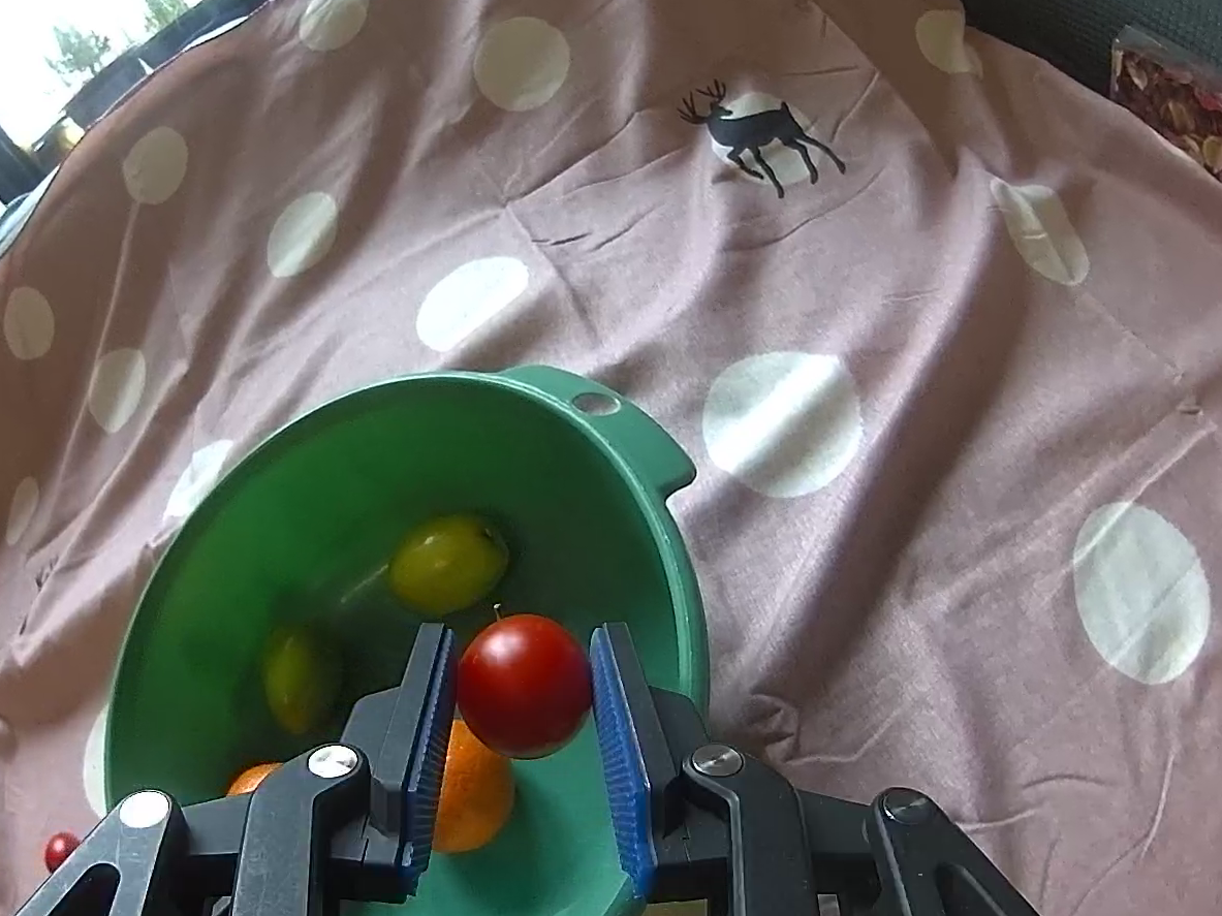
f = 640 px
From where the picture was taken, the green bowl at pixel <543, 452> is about 7.5 inches away.
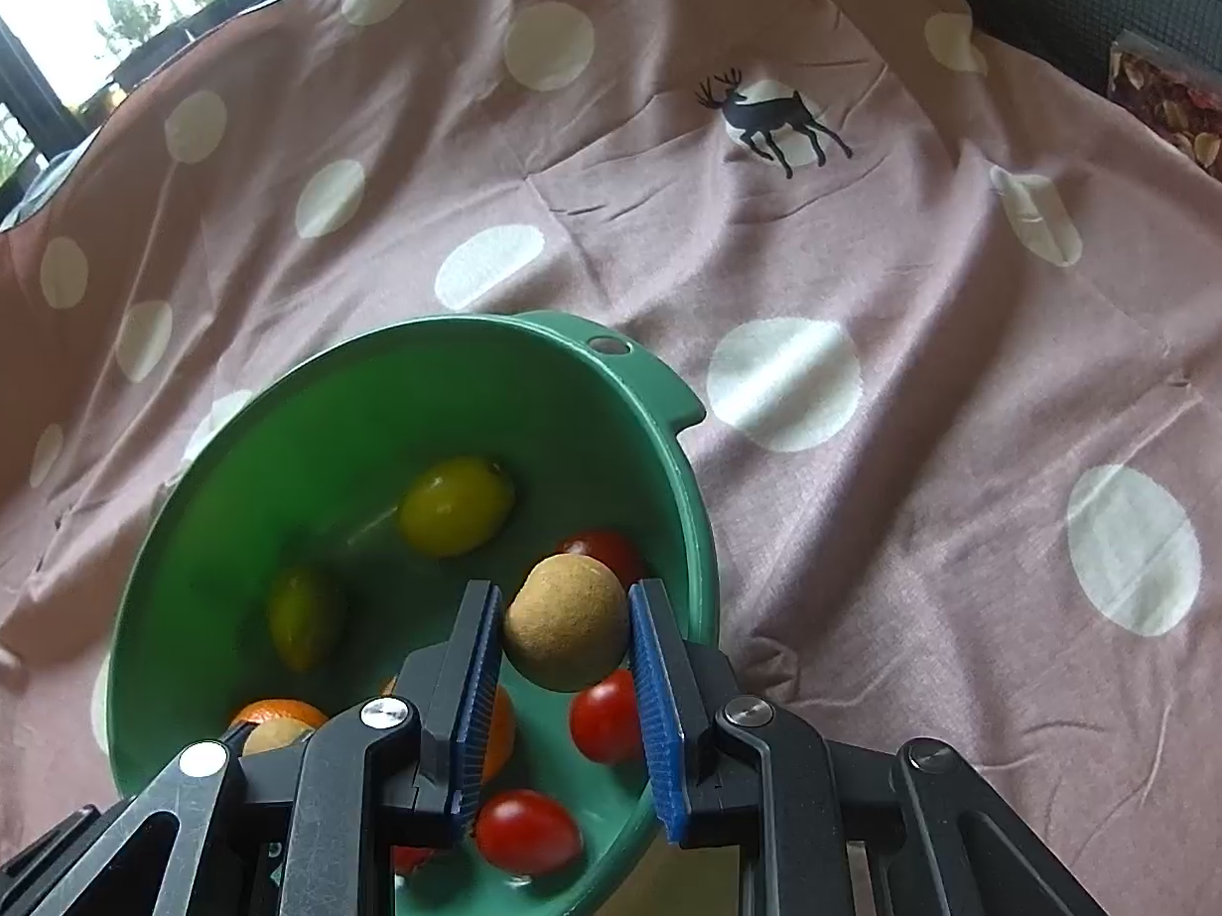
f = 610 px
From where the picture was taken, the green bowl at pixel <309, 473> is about 9.2 inches away.
